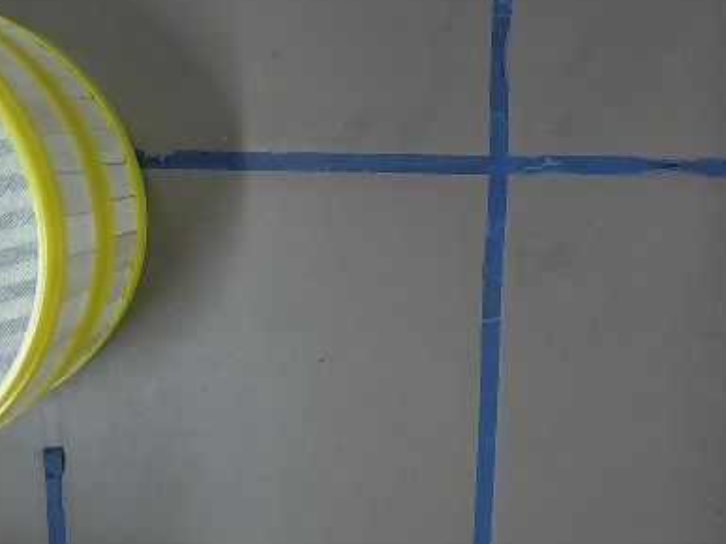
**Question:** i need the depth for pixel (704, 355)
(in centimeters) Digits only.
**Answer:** 47.2

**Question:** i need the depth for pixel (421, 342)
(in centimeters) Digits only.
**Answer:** 48.2

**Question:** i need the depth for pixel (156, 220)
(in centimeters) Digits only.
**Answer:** 48.1

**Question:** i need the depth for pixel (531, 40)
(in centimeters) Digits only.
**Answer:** 45.3

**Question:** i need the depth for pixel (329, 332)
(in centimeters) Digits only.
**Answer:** 48.5

